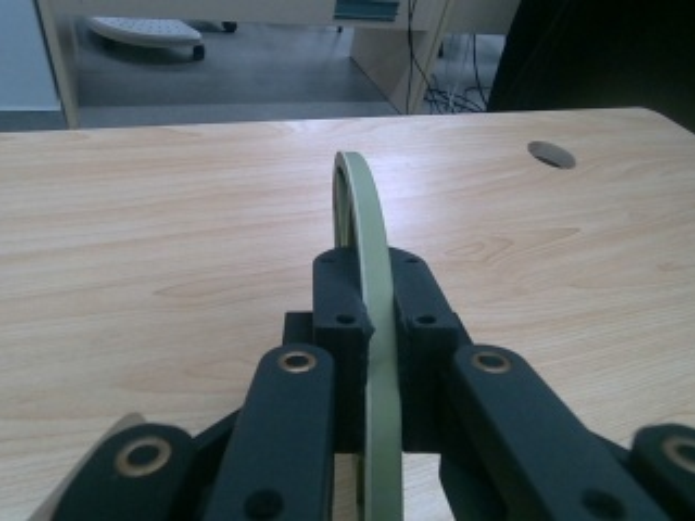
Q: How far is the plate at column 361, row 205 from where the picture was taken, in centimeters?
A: 10.1 cm
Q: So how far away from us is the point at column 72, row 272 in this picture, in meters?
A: 0.258 m
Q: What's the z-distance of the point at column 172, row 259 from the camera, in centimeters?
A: 28.1 cm
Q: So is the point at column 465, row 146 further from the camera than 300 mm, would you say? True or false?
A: true
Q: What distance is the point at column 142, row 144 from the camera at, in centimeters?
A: 35.8 cm
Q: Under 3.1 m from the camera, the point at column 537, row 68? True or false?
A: true
